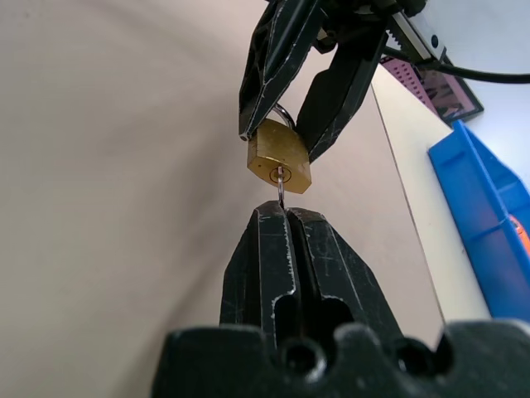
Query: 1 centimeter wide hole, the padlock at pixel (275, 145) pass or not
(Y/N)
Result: N
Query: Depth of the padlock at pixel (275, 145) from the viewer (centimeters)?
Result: Roughly 12.8 centimeters.
